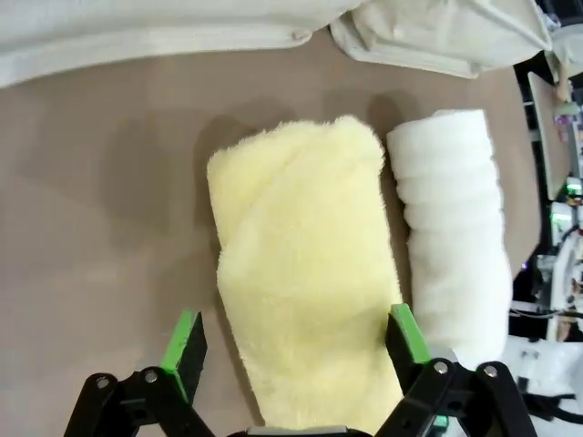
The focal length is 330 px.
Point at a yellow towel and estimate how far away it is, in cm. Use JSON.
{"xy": [301, 228], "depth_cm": 12.6}
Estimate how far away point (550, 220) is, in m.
1.214
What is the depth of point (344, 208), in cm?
13.0
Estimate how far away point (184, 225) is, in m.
0.163
